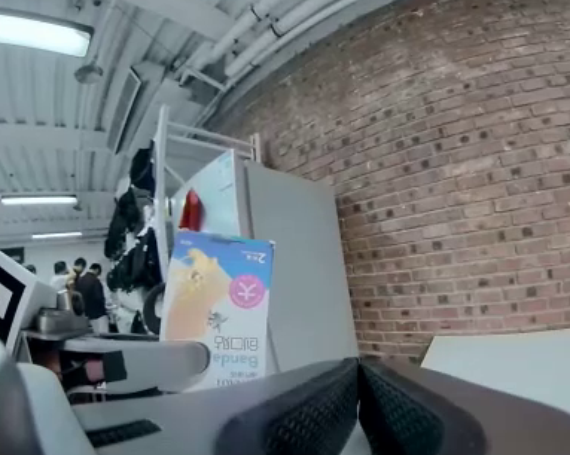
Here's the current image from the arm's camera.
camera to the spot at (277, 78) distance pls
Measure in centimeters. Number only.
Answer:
149.7
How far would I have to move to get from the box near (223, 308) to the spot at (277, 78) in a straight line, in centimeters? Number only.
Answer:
172.1
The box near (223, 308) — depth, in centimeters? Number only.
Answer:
19.1
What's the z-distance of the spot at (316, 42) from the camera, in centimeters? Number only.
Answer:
126.0
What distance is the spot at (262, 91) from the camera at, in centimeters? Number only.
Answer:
160.9
